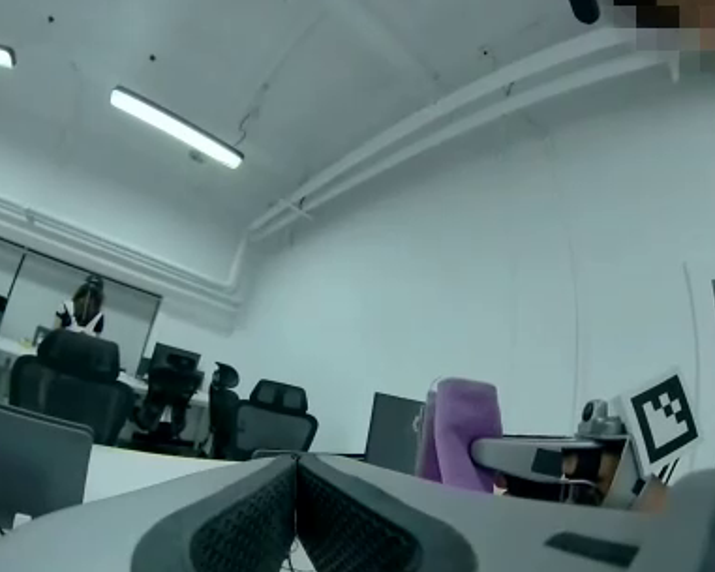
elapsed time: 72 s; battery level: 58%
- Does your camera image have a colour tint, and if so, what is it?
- Yes, a cool bluish-green tint.
- Which is further off, the purple cloth located at column 460, row 434 or the spot at column 102, row 263? Format: JSON
- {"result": "spot at column 102, row 263"}
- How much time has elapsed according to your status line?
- 72 seconds.
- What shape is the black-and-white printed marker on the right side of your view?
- The marker is square, and it appears tilted.
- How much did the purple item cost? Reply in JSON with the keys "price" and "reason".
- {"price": null, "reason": "The photo doesn't show what it cost, so I can't tell."}
